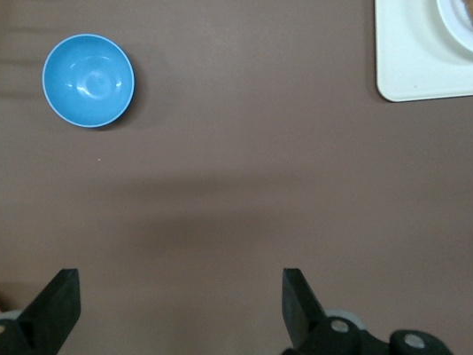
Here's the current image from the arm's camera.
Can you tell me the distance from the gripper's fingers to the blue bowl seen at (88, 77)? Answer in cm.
44.6
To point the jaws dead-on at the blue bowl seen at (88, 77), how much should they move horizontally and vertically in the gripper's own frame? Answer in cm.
left 17.3 / up 13.6
